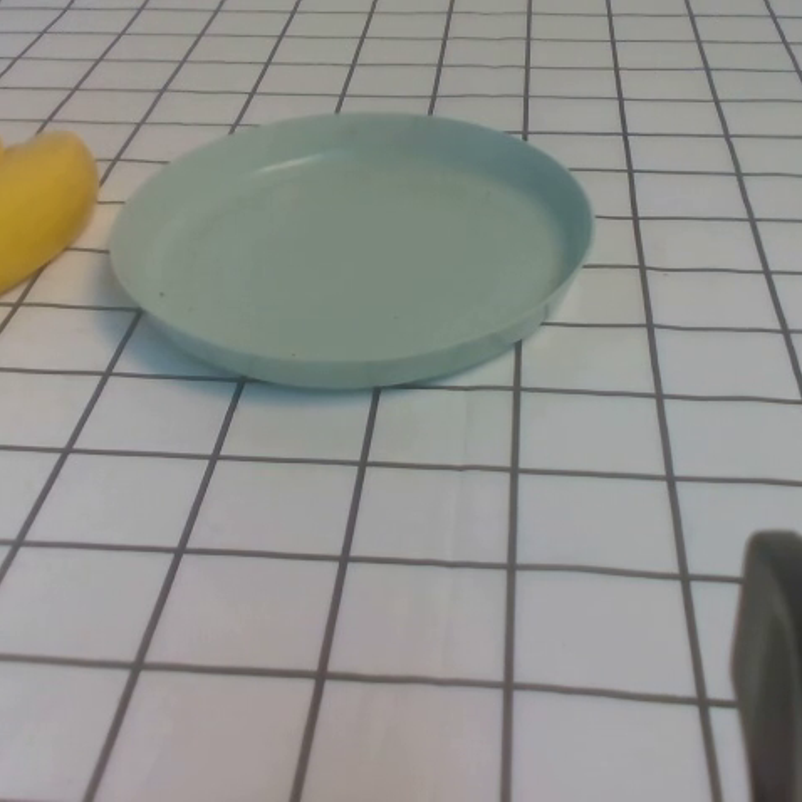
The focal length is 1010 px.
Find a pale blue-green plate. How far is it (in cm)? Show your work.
Position in the image: (348, 240)
Edges: (111, 251), (588, 251)
Span in the image = 588 - 111 = 477 px
Real span ~ 18.7 cm
Distance = focal length * real span / span in the image = 1010 * 18.7 / 477 = 39.6 cm
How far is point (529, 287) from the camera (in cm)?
40.2
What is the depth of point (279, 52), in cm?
59.1
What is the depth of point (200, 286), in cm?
40.5
